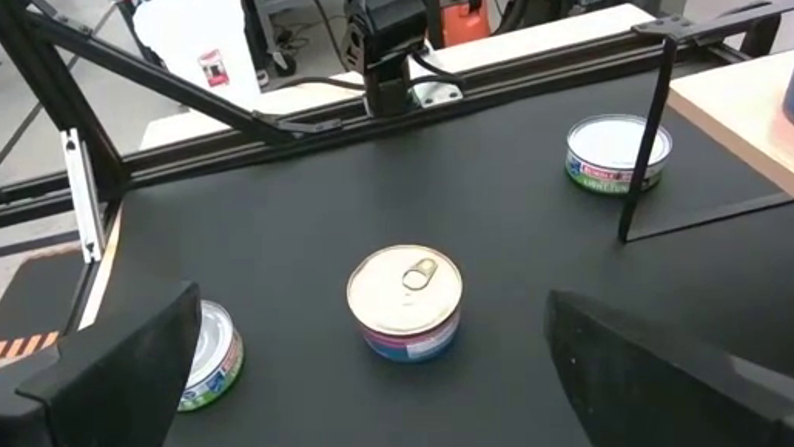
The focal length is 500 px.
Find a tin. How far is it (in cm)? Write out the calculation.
Location: (406, 282)
Edges: (404, 245), (404, 361)
Size in the image = 361 - 245 = 116 px
Real size ≈ 9.1 cm
Depth = focal length × real size / size in the image = 500 × 9.1 / 116 = 39.2 cm
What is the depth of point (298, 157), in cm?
60.3
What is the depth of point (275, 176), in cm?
58.6
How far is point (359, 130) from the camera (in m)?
0.603
